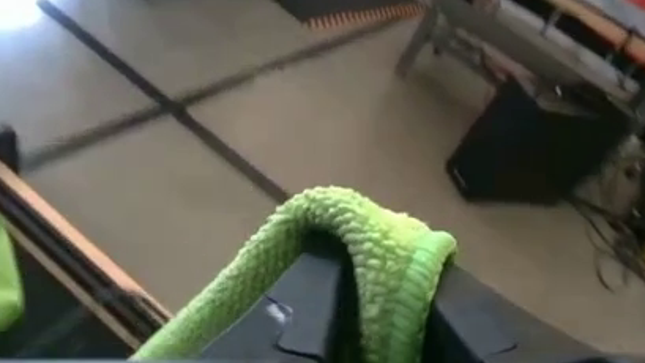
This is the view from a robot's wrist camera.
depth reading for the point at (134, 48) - 2.40 m
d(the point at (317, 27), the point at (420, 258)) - 3.23 m
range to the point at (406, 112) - 2.80 m
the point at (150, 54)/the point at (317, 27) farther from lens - the point at (317, 27)
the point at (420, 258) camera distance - 0.09 m
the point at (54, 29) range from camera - 2.30 m
